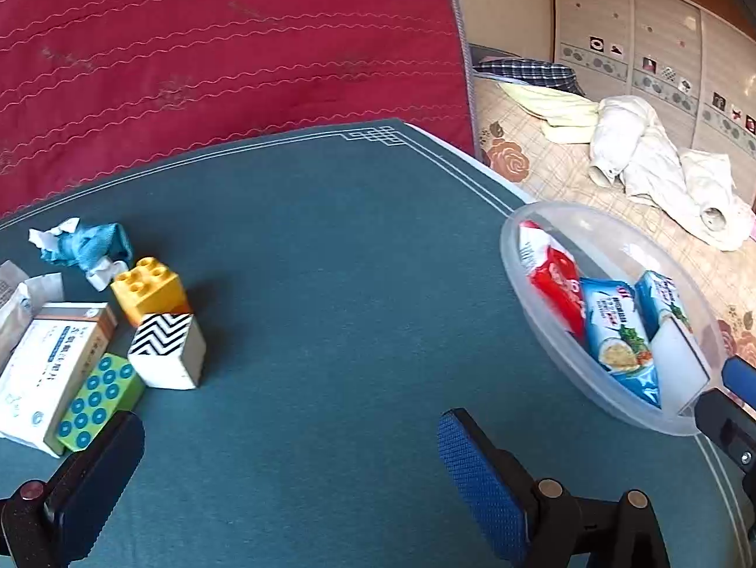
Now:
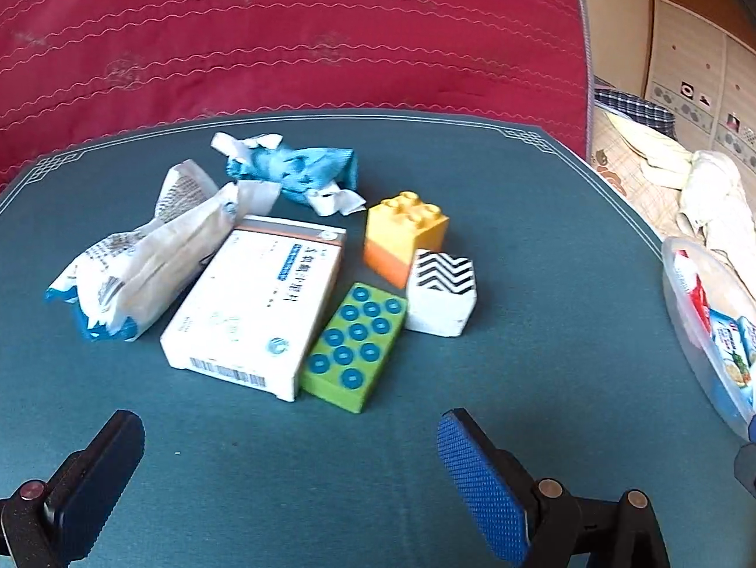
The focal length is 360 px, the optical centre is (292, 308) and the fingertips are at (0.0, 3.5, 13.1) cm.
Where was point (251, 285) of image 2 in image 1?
[31, 369]
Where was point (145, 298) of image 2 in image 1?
out of view
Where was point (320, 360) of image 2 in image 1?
[66, 426]
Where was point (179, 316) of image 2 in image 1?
out of view
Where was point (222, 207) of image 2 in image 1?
[19, 304]
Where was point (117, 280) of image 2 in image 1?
out of view
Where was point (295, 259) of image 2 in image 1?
[62, 341]
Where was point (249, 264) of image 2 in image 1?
[33, 350]
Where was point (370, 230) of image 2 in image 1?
[120, 301]
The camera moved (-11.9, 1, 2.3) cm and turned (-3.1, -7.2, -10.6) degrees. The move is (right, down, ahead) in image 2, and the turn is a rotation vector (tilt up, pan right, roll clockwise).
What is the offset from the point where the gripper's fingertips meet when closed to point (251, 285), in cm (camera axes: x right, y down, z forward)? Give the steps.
Same point in image 1: (31, 369)
Lens distortion: too large to triangulate
Depth by eye ≈ 17.3 cm
Right of the camera = (x - centre x) · depth / focal length = (251 - 292) · 17.3 / 360 = -2.0 cm
Down from the camera = (y - centre y) · depth / focal length = (285 - 308) · 17.3 / 360 = -1.1 cm
From the fingertips = (right, down, depth) - fingertips = (-2.0, -1.1, 17.3) - (0.0, 3.5, 13.1) = (-2.0, -4.6, 4.2) cm
Between the fingers? no
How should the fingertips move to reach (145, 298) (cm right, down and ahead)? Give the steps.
Same point in image 1: out of view, so can't triangulate
Depth by eye ≈ 15.9 cm
Right of the camera ≈ -6.9 cm
Down from the camera ≈ -0.5 cm
From the fingertips = (right, down, depth) - fingertips = (-6.9, -0.5, 15.9) - (0.0, 3.5, 13.1) = (-6.9, -4.0, 2.8) cm
Between the fingers? no
